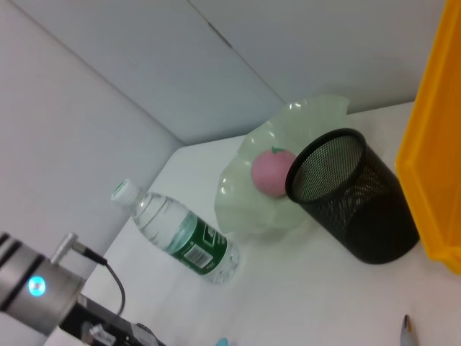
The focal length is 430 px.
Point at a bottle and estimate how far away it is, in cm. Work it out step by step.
Location: (181, 233)
Edges: (115, 188), (236, 270)
Span in the image = sqrt((236 - 115)**2 + (270 - 188)**2) = 146 px
True span ~ 18.3 cm
Distance = focal length * true span / span in the image = 430 * 18.3 / 146 = 53.9 cm
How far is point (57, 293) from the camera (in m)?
0.41
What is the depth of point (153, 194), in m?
0.51
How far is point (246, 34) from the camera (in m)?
0.58
